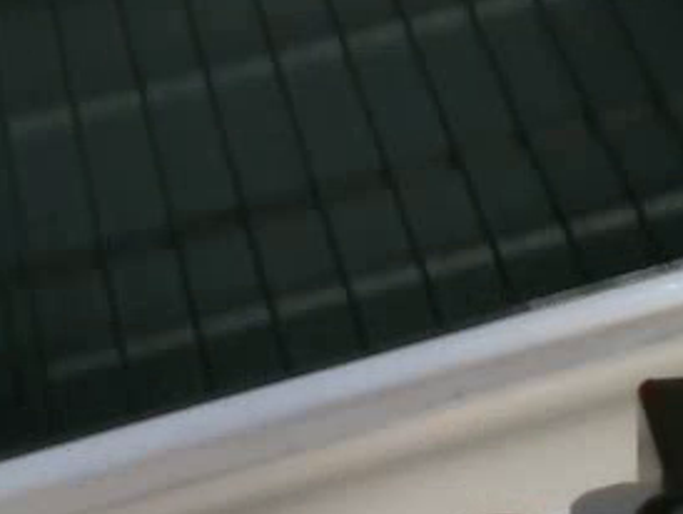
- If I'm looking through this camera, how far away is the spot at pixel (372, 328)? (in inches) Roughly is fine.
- approximately 18 in
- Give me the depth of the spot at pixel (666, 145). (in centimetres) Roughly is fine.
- approximately 49 cm
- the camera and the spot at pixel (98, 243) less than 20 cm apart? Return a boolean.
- false
